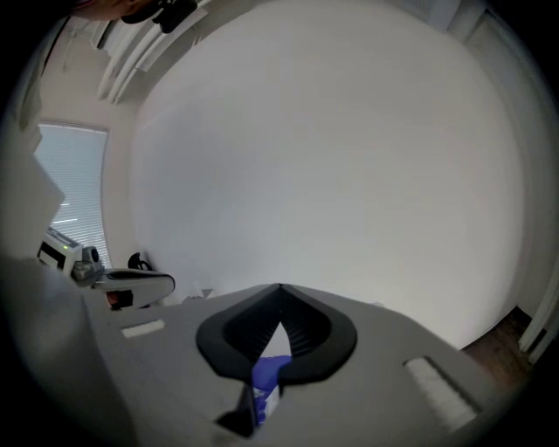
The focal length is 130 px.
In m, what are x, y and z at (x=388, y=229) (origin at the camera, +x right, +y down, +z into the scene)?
(0.288, 0.026, 0.301)

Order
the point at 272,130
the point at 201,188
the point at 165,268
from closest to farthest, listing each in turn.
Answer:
1. the point at 272,130
2. the point at 201,188
3. the point at 165,268

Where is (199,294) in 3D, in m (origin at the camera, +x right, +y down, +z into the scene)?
(-0.349, 0.319, 0.464)

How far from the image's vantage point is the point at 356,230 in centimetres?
32.8

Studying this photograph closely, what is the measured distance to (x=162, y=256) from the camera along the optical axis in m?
0.649

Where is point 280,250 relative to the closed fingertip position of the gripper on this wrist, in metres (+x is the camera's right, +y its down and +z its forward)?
(0.004, 0.042, 0.297)

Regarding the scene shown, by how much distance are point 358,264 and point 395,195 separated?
0.216 m

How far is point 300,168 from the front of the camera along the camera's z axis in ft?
1.145

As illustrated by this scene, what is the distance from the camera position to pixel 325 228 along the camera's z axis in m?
0.354

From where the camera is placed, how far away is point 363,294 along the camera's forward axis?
1.130 feet

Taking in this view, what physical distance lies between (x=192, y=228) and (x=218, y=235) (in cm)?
15.9

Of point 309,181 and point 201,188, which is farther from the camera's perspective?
point 201,188

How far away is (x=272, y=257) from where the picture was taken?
1.365 feet

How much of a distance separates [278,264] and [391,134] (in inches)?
20.21

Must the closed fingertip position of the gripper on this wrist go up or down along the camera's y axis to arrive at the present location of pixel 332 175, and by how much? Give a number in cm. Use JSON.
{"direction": "up", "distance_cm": 16.9}

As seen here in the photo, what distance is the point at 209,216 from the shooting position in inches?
18.57

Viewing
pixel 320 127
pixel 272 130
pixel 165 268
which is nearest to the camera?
pixel 320 127

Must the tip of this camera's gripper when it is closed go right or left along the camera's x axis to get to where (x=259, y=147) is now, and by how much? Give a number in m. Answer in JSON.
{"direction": "left", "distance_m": 0.061}

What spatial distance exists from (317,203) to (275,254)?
0.203 metres

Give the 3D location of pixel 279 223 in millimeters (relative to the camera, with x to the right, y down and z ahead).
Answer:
(-8, 13, 392)

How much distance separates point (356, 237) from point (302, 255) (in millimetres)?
163

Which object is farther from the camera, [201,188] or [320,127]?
[201,188]

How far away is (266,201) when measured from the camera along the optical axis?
1.288 feet

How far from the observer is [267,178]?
1.252 ft

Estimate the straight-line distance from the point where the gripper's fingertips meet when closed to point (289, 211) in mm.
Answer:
283

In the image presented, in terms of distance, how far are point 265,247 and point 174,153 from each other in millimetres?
643

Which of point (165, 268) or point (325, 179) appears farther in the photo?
point (165, 268)
